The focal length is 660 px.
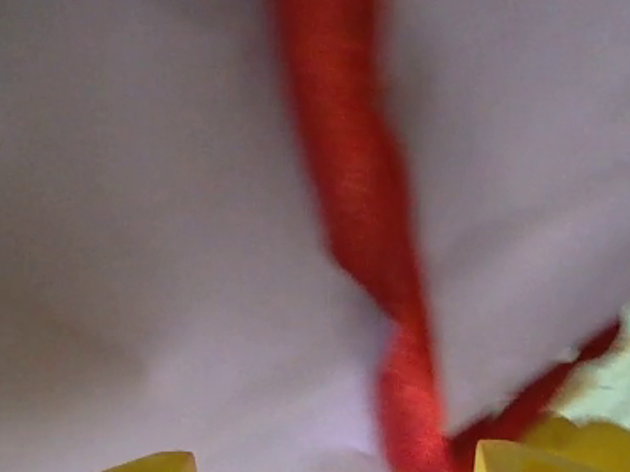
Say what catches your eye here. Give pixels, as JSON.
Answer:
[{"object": "ribbon", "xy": [354, 165]}, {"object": "paper", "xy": [24, 165]}]

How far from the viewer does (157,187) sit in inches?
3.24

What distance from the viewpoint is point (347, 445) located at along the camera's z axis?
144 mm

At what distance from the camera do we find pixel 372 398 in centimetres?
13.2

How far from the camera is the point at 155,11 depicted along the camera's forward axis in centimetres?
6.8

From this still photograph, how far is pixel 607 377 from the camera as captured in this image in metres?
0.33

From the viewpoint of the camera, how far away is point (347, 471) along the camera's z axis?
15.2 centimetres

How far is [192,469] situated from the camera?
0.09 m

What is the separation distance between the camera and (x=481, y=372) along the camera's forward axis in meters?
0.14
